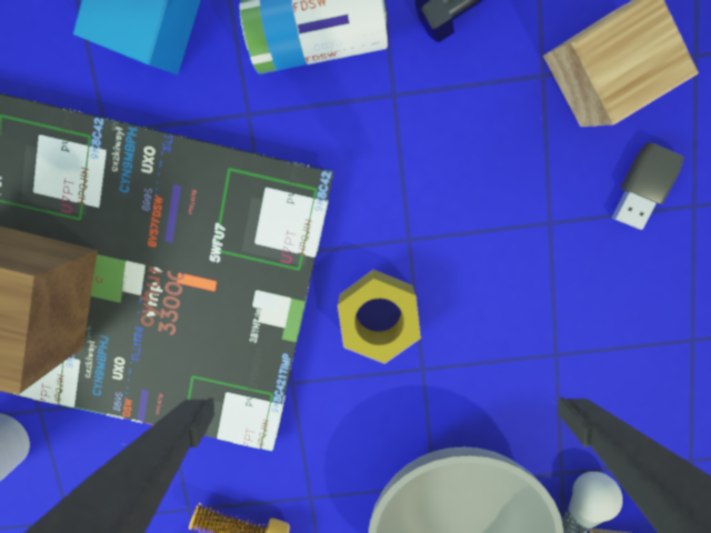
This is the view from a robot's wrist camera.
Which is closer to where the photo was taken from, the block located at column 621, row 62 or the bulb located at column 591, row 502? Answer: The block is the nearer one.
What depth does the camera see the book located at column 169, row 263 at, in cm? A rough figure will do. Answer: Somewhere near 23 centimeters.
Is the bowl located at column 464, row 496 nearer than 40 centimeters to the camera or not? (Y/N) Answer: Y
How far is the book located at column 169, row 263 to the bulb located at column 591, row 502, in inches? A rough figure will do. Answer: I get 8 inches.
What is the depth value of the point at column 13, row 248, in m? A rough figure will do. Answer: The point at column 13, row 248 sits about 0.21 meters away.
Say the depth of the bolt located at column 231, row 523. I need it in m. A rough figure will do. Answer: 0.25 meters.
